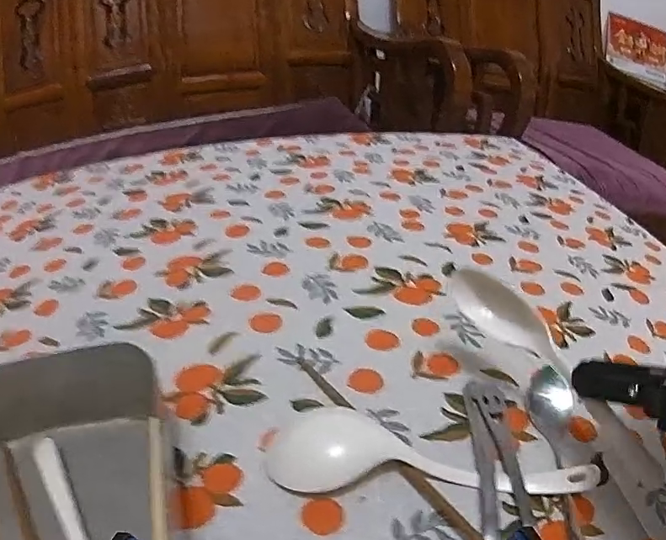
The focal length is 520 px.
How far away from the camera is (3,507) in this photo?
0.668 feet

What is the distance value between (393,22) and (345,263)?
3.747 ft

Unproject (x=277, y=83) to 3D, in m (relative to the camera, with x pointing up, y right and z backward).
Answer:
(0.475, -0.134, -1.242)

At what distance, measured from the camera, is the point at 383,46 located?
1.04 meters

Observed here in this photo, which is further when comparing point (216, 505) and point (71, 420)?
point (71, 420)

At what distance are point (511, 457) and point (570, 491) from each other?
0.04 metres

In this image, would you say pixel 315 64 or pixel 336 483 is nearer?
pixel 336 483

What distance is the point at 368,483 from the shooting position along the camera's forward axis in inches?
9.28

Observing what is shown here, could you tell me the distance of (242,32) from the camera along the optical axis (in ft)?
3.90

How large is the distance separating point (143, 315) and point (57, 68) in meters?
1.06

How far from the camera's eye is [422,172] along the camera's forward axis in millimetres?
599

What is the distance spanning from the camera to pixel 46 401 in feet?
0.79

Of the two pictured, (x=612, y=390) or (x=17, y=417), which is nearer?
(x=612, y=390)

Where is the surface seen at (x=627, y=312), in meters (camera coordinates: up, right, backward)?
(-0.023, 0.245, -0.383)

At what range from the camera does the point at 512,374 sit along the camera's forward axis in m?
0.31

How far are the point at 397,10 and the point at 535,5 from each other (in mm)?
434

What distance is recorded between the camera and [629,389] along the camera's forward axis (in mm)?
194
